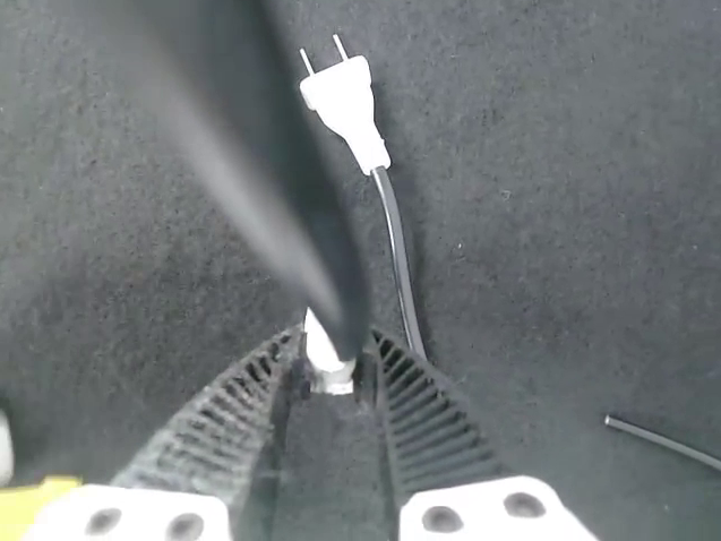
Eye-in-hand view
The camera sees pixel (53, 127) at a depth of 0.184 metres.
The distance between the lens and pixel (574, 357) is 0.172 metres.
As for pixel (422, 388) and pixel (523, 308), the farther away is pixel (523, 308).
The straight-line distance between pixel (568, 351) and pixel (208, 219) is 0.131 metres.
